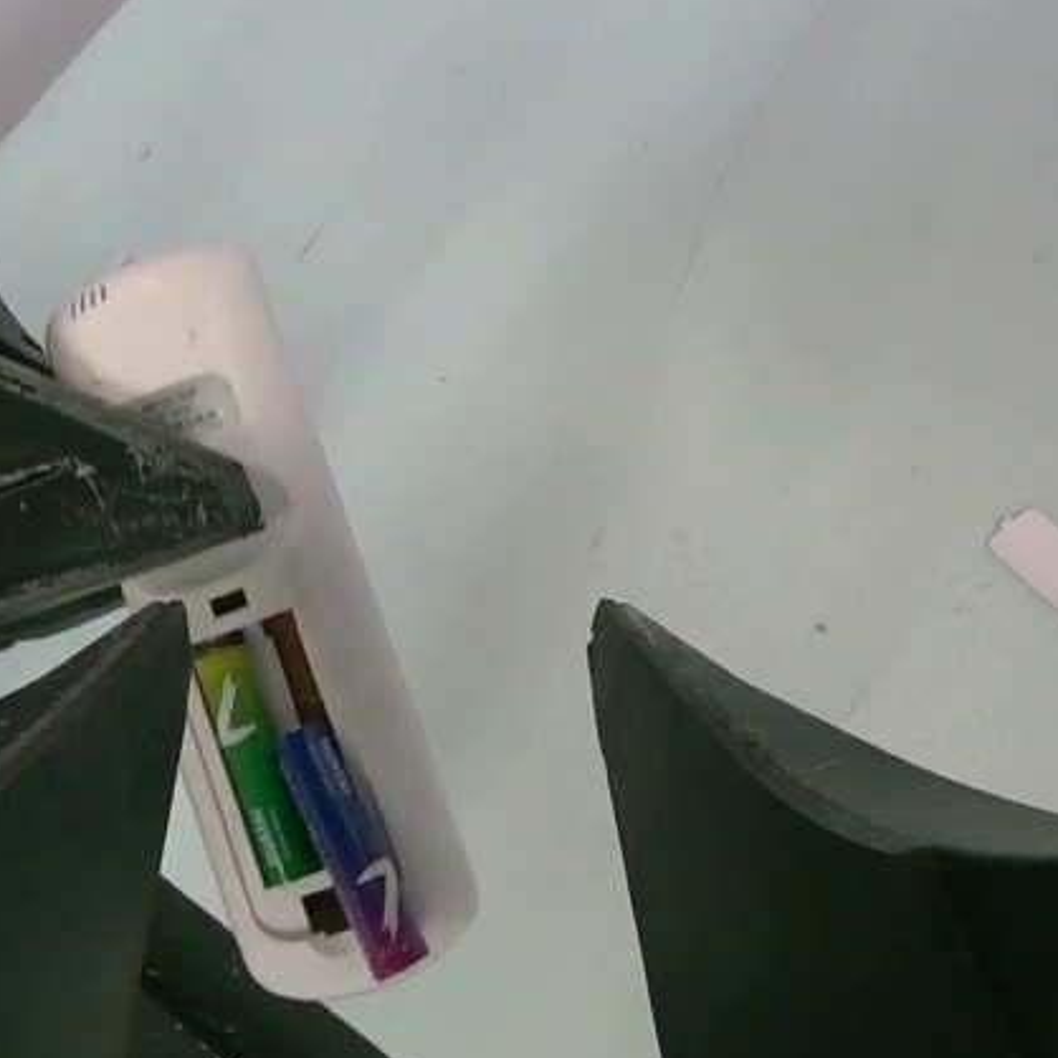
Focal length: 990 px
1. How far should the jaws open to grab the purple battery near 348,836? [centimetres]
1.1 centimetres
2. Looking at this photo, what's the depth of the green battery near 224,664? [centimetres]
18.3 centimetres
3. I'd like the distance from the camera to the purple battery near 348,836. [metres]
0.175 metres
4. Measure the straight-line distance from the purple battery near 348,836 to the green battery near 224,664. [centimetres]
3.8 centimetres
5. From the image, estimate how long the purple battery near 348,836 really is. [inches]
1.8 inches
